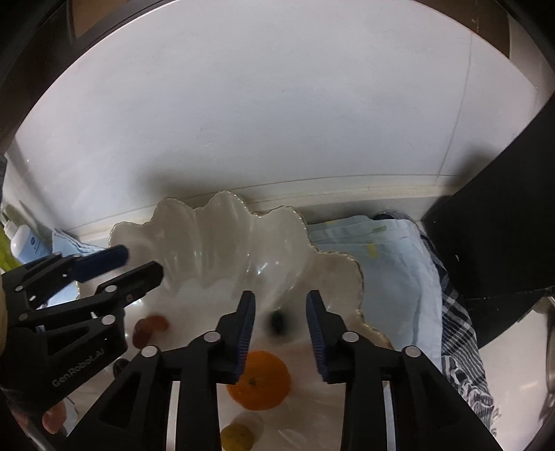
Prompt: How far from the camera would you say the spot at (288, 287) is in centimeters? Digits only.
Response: 16.8

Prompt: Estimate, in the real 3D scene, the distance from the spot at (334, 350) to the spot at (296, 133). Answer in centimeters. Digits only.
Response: 15.9

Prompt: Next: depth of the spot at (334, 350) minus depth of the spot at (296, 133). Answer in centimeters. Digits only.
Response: -8.9

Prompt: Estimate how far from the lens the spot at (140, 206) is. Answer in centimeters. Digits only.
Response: 20.8

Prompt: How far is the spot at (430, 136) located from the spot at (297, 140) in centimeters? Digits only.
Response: 14.0

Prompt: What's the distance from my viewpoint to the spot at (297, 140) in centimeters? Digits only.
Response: 16.9

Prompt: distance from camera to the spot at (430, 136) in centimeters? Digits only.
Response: 15.9

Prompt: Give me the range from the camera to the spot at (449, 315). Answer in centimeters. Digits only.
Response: 15.2

